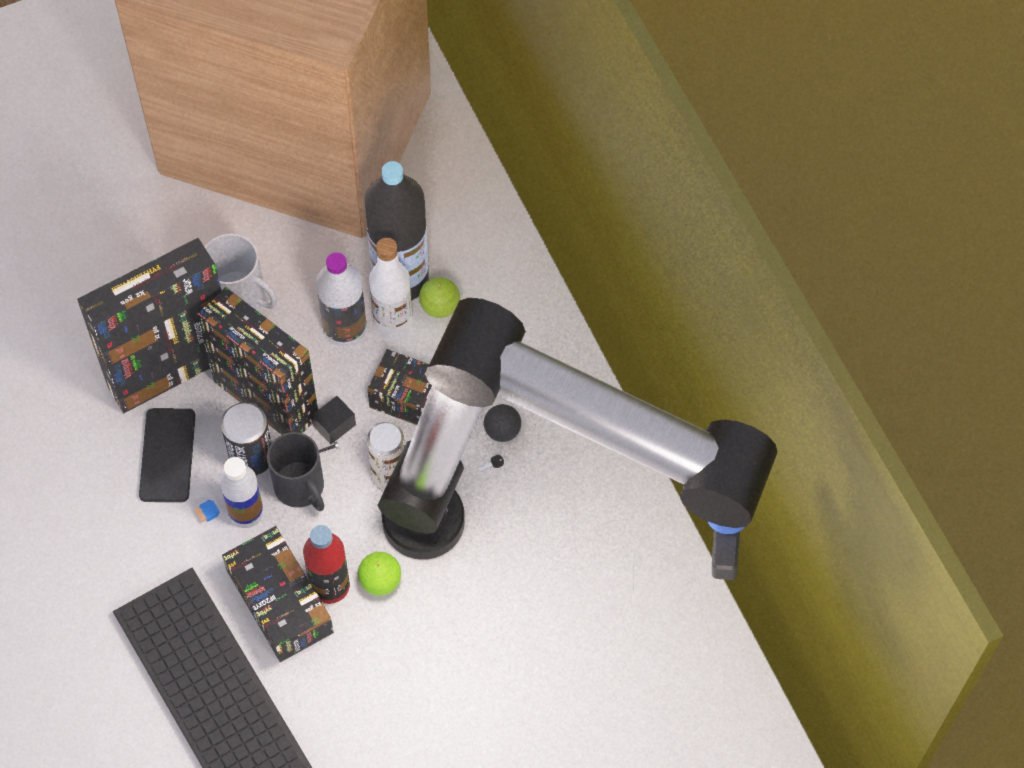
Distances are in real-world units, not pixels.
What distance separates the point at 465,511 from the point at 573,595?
20.6 centimetres

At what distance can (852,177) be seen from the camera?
4.473m

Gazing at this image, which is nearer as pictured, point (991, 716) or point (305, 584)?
point (305, 584)

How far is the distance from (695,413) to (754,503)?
2.257ft

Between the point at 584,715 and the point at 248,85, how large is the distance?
1.023 metres

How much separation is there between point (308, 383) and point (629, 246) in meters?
0.537

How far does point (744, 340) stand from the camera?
2.982 meters

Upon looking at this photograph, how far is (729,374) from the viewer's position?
10.192 feet

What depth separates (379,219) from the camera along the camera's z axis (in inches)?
125.94

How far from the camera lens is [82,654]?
10.310ft

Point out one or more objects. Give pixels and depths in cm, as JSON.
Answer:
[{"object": "block", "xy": [333, 420], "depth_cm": 327.0}]

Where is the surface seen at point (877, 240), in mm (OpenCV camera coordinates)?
(732, -287, 4406)

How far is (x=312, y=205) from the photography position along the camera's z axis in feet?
11.223

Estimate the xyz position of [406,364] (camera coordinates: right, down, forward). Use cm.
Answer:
(-15.7, -2.9, 328.3)

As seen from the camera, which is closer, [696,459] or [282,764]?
[696,459]

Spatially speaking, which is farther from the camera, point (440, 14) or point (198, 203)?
point (440, 14)

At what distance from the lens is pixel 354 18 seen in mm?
3088

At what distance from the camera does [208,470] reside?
3.275 meters
